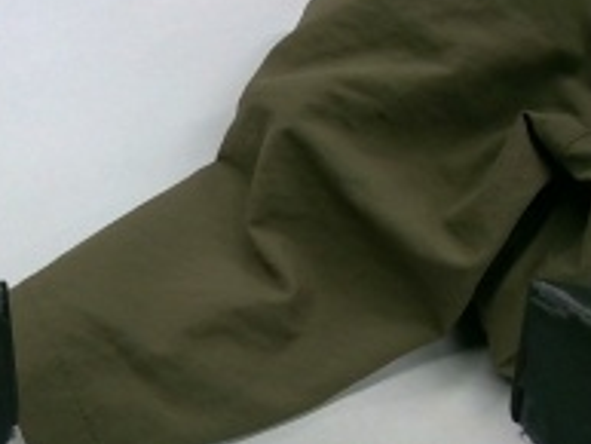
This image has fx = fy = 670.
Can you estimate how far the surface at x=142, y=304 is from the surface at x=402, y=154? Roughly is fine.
108 millimetres
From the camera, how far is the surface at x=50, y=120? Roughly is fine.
304 millimetres
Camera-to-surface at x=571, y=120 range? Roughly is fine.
252 millimetres
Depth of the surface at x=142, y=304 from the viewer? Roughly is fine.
216 millimetres
